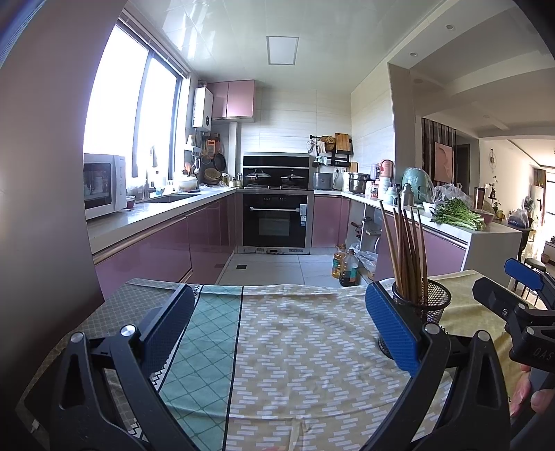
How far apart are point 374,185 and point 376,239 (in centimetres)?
54.8

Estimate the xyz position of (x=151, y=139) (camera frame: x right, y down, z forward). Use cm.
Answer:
(-122.7, -81.9, 167.1)

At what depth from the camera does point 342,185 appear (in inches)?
111.37

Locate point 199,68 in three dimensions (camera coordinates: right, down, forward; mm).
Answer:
(-956, -1874, 1923)

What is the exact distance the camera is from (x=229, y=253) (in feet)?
7.544

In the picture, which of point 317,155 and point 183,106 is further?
point 317,155

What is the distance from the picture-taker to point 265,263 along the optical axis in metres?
2.335

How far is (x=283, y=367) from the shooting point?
0.746 ft

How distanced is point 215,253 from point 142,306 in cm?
140.9

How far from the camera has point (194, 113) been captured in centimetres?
215.9

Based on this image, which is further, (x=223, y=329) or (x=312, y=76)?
(x=312, y=76)

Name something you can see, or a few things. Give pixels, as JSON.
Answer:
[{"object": "holder", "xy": [425, 301]}]

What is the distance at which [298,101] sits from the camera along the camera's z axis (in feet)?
8.846

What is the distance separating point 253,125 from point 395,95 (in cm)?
192.9

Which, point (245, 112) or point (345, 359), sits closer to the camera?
point (345, 359)

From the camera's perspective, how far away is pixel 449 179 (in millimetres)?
2902

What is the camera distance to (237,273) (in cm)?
206.9

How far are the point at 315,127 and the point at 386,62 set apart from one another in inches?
57.31
